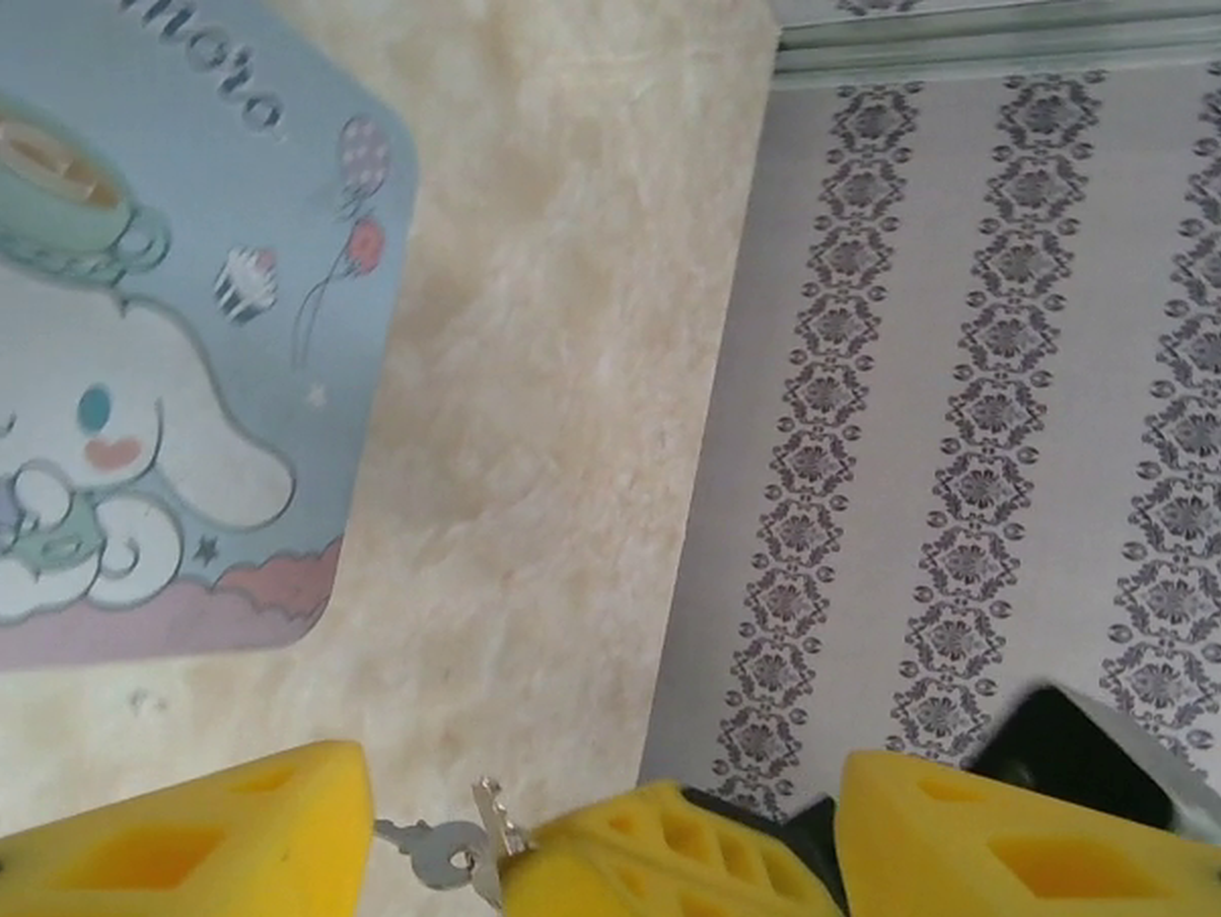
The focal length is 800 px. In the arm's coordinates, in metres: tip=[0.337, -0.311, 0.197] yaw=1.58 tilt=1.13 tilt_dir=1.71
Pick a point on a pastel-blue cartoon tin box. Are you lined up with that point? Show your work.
Pastel-blue cartoon tin box: at (191, 193)
Spot straight below the gripper: (55, 602)
Offset right in the picture: about 0.038 m
Offset up in the picture: about 0.067 m
Picture right, in the arm's axes = (cos(yaw), sin(yaw)) = (cos(1.58), sin(1.58)) = (-0.009, 1.000)
Picture up, in the arm's axes = (-sin(yaw), cos(yaw)) = (-1.000, -0.009)
Move = offset right * picture right + offset up * picture up = 0.038 * (-0.009, 1.000) + 0.067 * (-1.000, -0.009) = (-0.067, 0.037) m
Goal = tip + move = (0.337, -0.311) + (-0.067, 0.037) = (0.270, -0.274) m
Distance to move = sqrt((-0.067)^2 + 0.037^2) = 0.077 m
Lined up (within 0.02 m)? 0.077 >= 0.02, so no
